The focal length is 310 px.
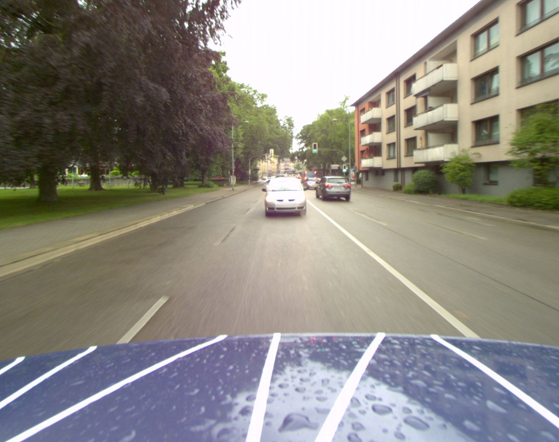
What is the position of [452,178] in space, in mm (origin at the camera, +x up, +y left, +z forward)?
(2762, -11070, 19528)

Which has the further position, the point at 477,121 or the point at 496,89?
the point at 477,121

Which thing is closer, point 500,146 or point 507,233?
point 507,233

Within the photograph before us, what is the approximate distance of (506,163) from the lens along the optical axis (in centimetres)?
1724

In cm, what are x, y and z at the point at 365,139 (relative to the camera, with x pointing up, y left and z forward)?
(990, -1052, 3645)

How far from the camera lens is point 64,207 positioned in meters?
15.3

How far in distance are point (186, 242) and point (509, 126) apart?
17.8 meters

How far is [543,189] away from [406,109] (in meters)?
16.4

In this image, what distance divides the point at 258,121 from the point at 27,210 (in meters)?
45.7

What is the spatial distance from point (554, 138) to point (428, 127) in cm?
1149

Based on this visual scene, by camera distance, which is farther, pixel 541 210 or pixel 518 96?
pixel 518 96

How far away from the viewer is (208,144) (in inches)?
847

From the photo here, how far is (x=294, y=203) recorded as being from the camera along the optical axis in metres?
12.5

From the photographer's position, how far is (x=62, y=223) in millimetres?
10848

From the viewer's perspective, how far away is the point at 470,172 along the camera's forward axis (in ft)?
61.4

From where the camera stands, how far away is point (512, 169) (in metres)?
16.8

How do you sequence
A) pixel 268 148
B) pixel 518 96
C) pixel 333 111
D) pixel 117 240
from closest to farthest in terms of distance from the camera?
pixel 117 240 → pixel 518 96 → pixel 333 111 → pixel 268 148

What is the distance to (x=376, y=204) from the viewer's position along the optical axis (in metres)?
18.0

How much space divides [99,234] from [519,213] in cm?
1597

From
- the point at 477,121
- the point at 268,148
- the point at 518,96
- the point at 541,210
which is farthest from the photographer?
the point at 268,148

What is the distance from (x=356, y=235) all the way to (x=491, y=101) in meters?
15.2

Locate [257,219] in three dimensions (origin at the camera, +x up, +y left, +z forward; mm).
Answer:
(89, 872, 12361)

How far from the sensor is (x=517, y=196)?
14.2 m
